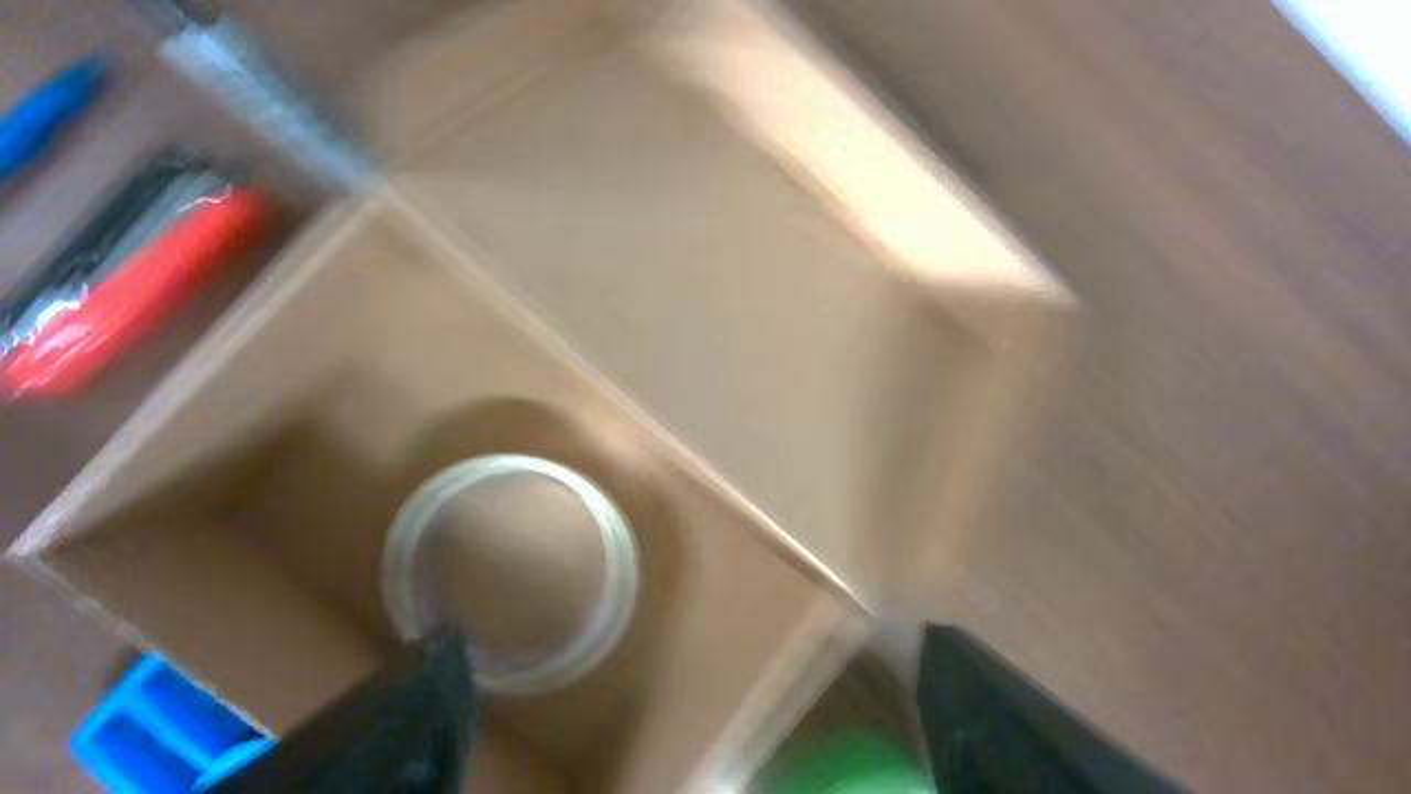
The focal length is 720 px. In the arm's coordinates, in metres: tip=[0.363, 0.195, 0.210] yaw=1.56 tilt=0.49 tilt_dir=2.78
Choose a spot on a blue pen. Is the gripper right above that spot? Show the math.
Blue pen: pixel (56, 102)
Spot straight below the gripper: (609, 492)
Error right in the image ~ -0.213 m
Error up in the image ~ 0.152 m
Image right, in the arm's axes = (cos(yaw), sin(yaw)) = (cos(1.56), sin(1.56)) = (0.011, 1.000)
Image up, in the arm's axes = (-sin(yaw), cos(yaw)) = (-1.000, 0.011)
Move = error right * image right + error up * image up = -0.213 * (0.011, 1.000) + 0.152 * (-1.000, 0.011) = (-0.154, -0.211) m
Goal = tip + move = (0.363, 0.195) + (-0.154, -0.211) = (0.209, -0.016) m
Length of the move = sqrt((-0.154)**2 + (-0.211)**2) = 0.261 m
Lined up (within 0.02 m)? 0.261 >= 0.02, so no
